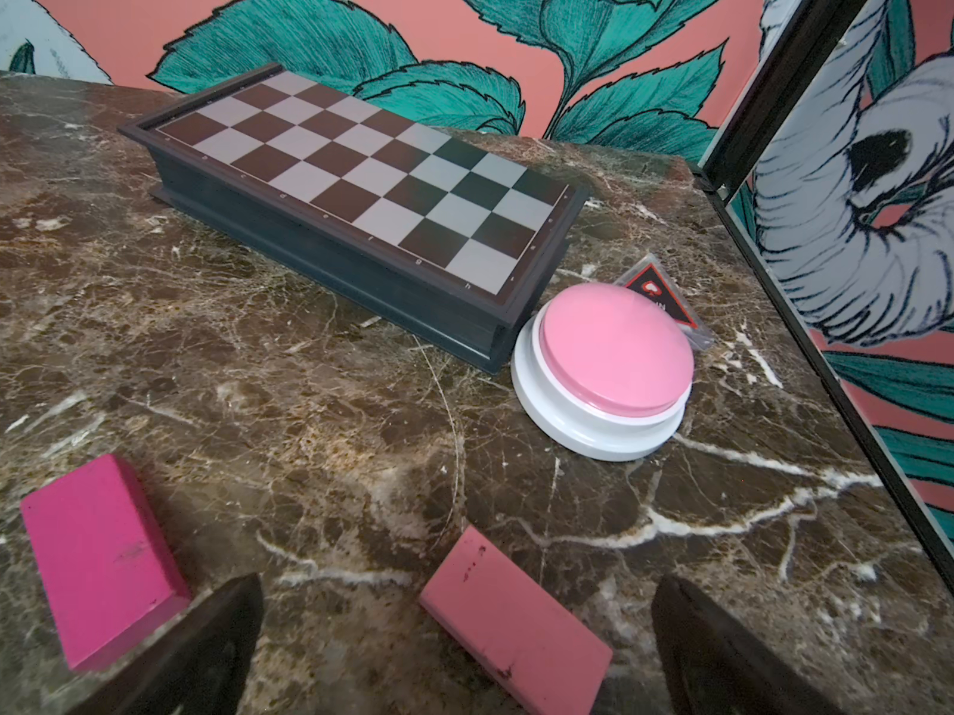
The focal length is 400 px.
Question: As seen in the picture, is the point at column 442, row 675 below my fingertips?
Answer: yes

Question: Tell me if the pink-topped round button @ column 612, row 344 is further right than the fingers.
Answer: yes

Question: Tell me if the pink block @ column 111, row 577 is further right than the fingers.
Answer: no

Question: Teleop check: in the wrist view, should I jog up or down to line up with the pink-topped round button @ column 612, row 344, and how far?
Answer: 1.6cm up

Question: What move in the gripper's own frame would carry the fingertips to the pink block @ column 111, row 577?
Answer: 11.1cm left / 2.6cm down / 2.4cm forward

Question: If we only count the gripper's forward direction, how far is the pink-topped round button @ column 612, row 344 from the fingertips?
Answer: 10.5cm

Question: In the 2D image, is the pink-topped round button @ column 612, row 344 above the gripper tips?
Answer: yes

